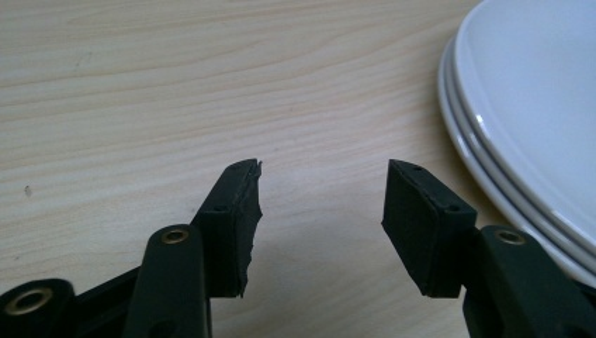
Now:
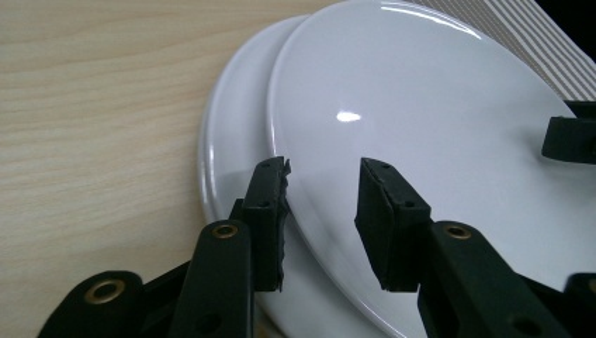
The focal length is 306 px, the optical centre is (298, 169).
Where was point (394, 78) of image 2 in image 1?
out of view
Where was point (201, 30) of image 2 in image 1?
[401, 33]
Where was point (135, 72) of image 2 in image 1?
[365, 69]
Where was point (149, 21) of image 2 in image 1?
[363, 32]
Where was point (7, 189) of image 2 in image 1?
[315, 150]
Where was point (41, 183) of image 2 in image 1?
[333, 147]
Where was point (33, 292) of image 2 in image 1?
[350, 216]
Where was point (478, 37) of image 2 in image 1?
out of view
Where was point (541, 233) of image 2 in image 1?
out of view
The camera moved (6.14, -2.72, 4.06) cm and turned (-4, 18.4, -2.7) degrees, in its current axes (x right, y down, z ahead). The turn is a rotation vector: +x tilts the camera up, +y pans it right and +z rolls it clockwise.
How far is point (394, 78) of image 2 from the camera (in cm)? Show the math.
Same point in image 1: out of view, so can't triangulate
Depth ~ 18.4 cm
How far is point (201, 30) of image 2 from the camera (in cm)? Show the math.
Same point in image 1: (401, 33)
Lens distortion: small
Corrected for the turn = (401, 33) rotated by (4, -18.4, 2.7) degrees = (307, 18)
Shift in x = 307 - 201 = 106 px
Pixels from centre = 307 - 298 = 9 px
Depth = (focal length * move right - pixels from centre * move ahead) / shift = (306 * 6.14 - 9 * 4.06) / 106 = (1878.84 - 36.54) / 106 = 1842.3 / 106 = 17.4 cm
